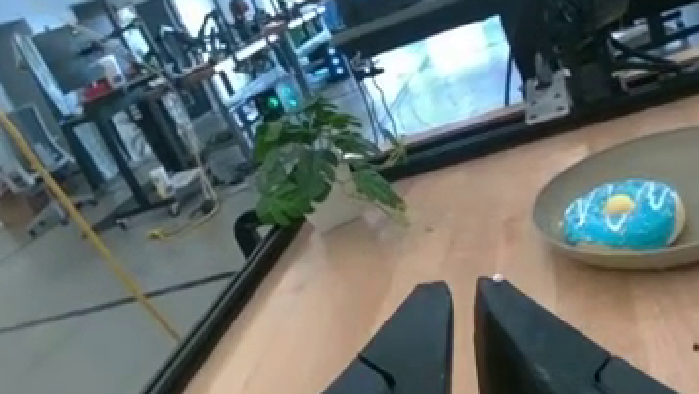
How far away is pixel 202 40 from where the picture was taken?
4.424m

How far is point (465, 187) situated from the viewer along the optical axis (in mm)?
656

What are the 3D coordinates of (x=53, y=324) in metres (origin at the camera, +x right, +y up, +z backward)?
(-1.390, -0.600, -3.102)

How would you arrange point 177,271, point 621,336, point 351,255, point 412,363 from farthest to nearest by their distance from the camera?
point 177,271 → point 351,255 → point 621,336 → point 412,363

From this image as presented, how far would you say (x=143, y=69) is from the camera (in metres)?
4.109

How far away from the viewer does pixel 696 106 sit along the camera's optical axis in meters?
0.605

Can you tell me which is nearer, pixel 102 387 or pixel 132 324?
pixel 102 387

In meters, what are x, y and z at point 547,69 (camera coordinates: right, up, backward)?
(0.233, 0.149, -0.726)

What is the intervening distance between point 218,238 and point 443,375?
132.24 inches

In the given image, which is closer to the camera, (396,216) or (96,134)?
(396,216)

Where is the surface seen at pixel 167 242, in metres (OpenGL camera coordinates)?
(-1.020, -0.253, -3.668)

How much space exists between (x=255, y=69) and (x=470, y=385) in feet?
13.957

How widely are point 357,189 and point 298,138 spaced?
85mm

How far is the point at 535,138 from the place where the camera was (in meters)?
0.696

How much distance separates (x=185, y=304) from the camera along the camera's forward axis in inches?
108.49

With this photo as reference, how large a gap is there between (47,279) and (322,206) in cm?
362.6

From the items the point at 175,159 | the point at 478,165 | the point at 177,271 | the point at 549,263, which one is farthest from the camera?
the point at 175,159

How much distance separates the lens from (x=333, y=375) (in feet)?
1.439

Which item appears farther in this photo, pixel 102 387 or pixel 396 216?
pixel 102 387

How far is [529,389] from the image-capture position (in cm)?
7.4

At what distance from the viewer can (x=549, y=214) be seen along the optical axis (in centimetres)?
49.3

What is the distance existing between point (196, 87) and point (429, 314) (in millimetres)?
4422

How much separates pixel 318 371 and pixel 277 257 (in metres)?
0.243
